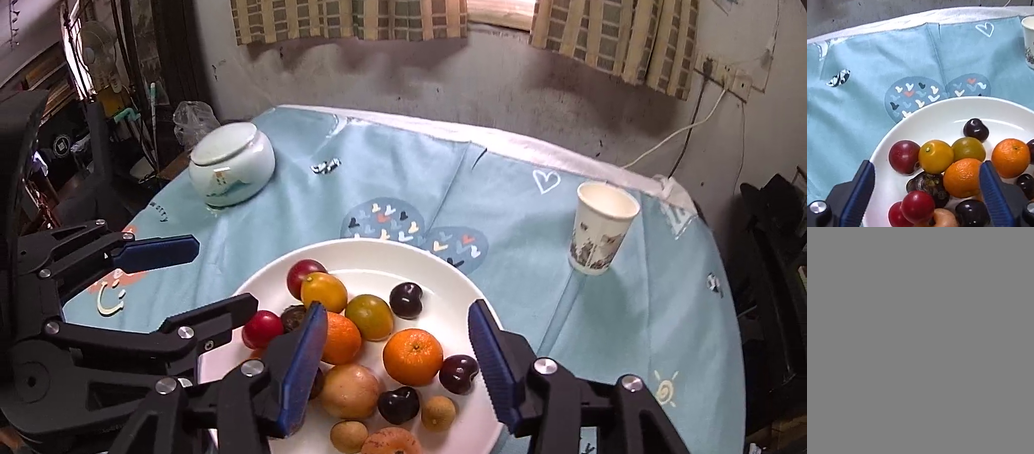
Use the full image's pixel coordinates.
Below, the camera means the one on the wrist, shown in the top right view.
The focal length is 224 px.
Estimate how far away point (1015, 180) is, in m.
0.233
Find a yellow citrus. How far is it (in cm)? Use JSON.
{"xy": [935, 156], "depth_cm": 21.8}
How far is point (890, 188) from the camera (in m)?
0.243
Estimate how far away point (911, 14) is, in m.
0.972
